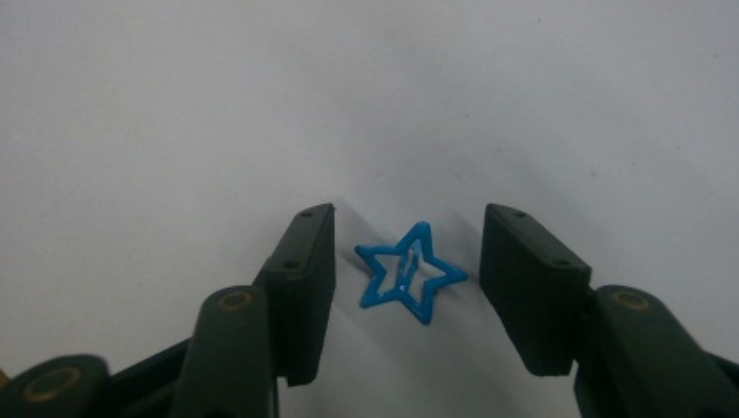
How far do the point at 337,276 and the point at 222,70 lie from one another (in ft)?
0.245

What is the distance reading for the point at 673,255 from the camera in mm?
119

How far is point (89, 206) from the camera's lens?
115mm

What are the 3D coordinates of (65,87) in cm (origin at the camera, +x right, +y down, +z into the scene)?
(-9.6, -3.8, 11.8)

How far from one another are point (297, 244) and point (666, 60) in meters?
0.135

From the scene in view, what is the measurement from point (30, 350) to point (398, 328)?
10.8 cm

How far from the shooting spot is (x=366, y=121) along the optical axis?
0.394ft

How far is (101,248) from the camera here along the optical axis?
114 millimetres

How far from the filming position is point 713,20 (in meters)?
0.126

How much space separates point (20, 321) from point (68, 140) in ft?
0.183

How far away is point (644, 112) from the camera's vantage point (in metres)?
0.123

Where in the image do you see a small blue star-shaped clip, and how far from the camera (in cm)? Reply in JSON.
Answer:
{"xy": [410, 276], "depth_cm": 11.5}

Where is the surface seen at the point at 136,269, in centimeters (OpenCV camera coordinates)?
(-7.0, 1.8, 11.4)

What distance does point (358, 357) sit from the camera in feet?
0.373

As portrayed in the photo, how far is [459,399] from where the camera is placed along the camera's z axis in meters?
0.114
